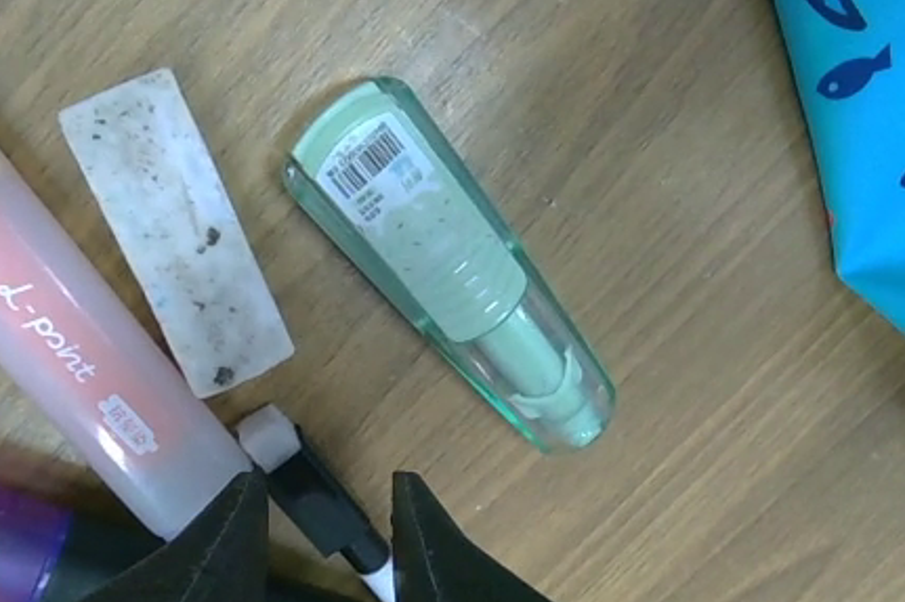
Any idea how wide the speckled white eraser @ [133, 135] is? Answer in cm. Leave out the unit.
2.0
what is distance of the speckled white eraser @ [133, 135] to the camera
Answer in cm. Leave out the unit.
13.1
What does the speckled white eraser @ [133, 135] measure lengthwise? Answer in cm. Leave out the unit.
5.3
